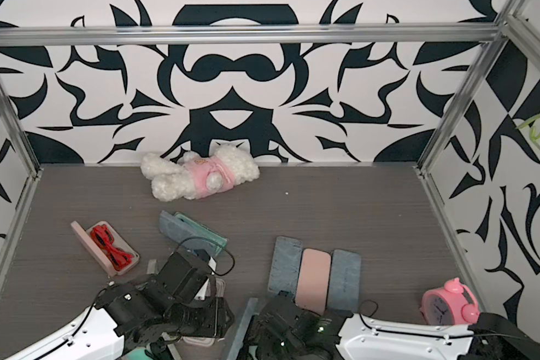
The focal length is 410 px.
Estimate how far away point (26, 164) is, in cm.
122.5
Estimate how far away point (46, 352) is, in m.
0.469
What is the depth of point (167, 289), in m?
0.586
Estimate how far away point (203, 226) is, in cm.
107.0
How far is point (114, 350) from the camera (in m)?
0.513
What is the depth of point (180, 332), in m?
0.635
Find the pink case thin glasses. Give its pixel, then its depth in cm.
(312, 291), 94.2 cm
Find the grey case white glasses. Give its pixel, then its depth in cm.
(287, 250), 100.5 cm
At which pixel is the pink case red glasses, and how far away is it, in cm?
(101, 238), 102.9 cm
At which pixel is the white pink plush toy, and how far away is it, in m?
(194, 174), 1.079 m
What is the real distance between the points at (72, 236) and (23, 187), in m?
0.321
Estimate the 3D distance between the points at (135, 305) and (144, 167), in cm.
60.9
